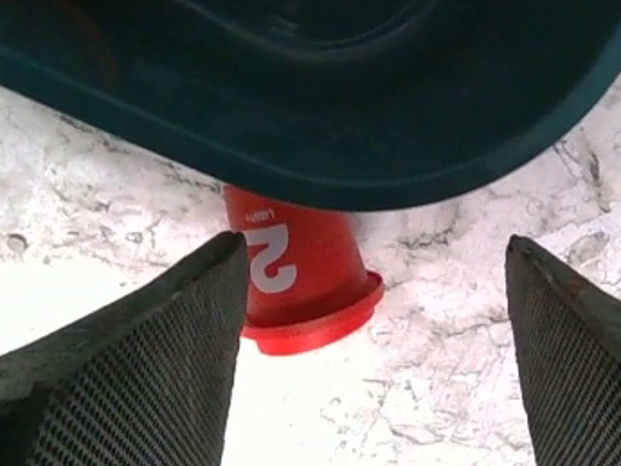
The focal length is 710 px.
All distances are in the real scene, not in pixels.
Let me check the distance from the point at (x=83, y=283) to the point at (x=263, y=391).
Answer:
5.7 cm
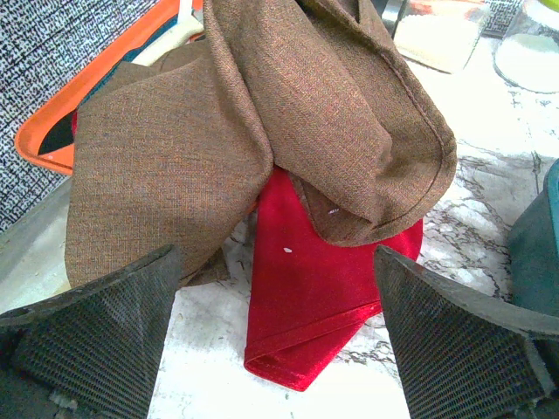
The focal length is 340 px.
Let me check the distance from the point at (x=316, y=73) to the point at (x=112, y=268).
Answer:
14.2 cm
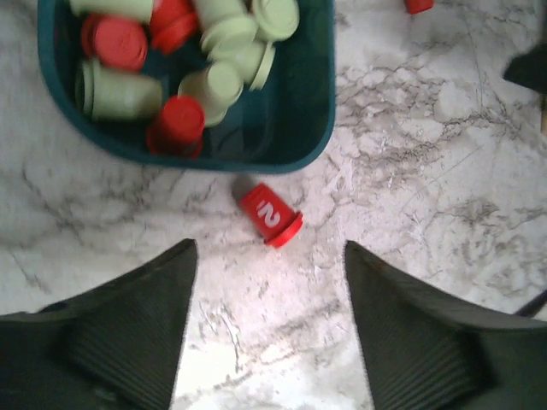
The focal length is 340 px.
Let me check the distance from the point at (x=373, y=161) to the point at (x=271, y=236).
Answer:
14.9 cm
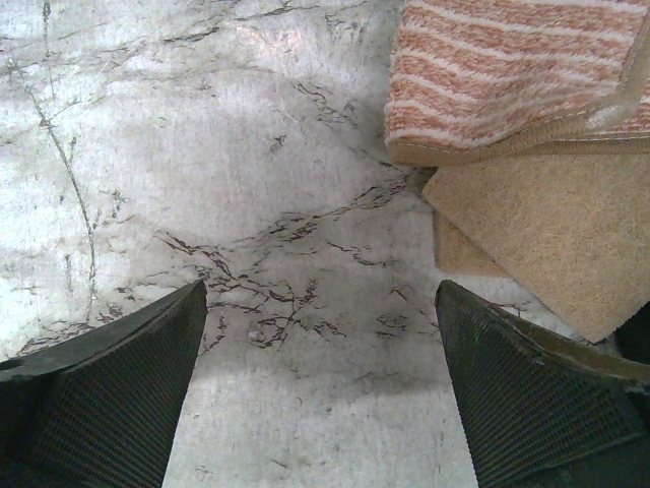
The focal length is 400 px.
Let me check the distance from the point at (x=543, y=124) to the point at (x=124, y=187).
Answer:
17.8 cm
